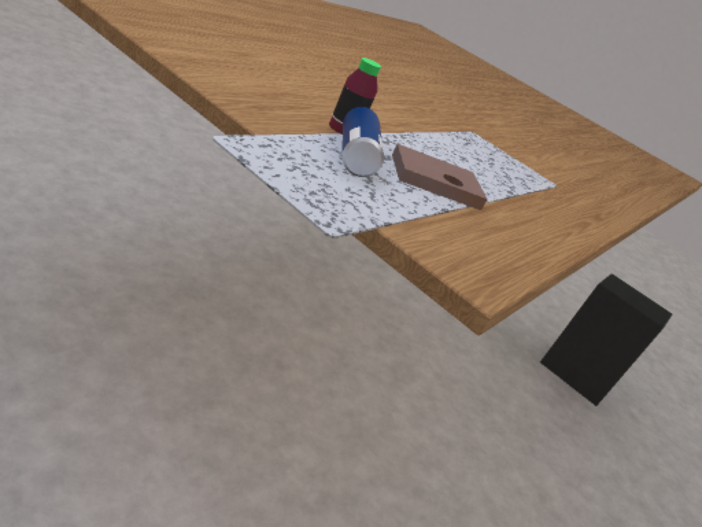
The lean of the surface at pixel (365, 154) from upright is 0°.
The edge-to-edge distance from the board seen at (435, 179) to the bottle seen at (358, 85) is 5.8cm.
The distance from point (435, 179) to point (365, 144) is 12.8cm.
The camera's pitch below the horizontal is 29°.
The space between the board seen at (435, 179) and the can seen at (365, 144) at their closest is 3.5cm.
